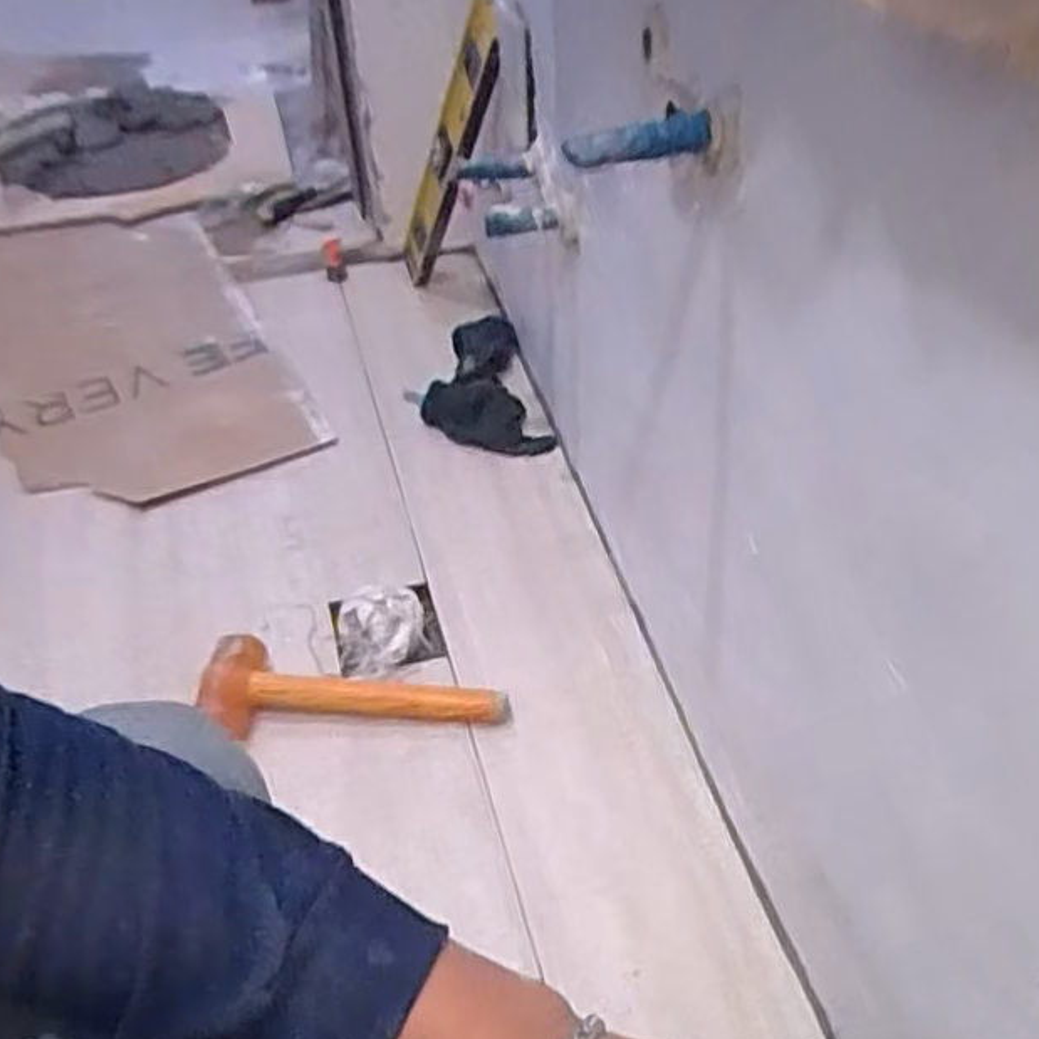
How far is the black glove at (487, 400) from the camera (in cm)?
130.7
